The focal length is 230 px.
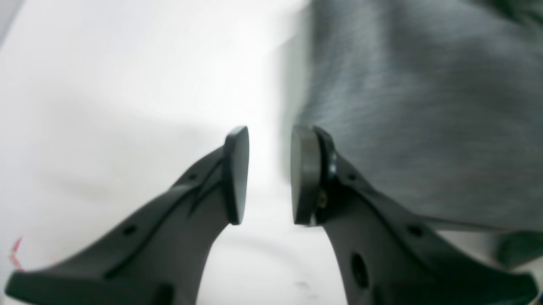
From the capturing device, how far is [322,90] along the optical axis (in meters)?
0.213

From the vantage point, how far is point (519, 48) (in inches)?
7.37

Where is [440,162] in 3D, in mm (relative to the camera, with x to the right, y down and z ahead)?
(147, 7, 205)

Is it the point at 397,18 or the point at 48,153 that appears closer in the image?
the point at 397,18

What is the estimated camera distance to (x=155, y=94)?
9.81 inches

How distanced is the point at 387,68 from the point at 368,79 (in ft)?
0.062

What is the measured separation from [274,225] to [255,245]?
0.099 feet

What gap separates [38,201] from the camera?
0.285 metres

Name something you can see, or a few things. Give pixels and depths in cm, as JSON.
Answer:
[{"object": "t-shirt", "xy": [424, 106], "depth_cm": 20.4}]

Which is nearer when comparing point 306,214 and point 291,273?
point 306,214

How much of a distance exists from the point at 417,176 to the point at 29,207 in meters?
0.453

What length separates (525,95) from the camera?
18.8 cm

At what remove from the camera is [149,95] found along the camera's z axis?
0.250 m

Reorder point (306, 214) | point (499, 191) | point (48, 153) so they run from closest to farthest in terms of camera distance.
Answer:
point (306, 214) → point (499, 191) → point (48, 153)

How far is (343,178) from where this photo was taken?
0.082 metres

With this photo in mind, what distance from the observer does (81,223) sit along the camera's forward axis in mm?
275

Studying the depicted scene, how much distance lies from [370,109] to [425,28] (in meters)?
0.083

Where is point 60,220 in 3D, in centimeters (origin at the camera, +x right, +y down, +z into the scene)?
(-26.5, 8.1, 28.0)
